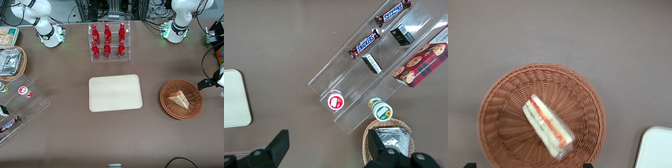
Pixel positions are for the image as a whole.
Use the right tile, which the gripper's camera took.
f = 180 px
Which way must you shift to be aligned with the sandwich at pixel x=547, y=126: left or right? Right
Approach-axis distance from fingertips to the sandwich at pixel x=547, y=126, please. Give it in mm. 200 millimetres
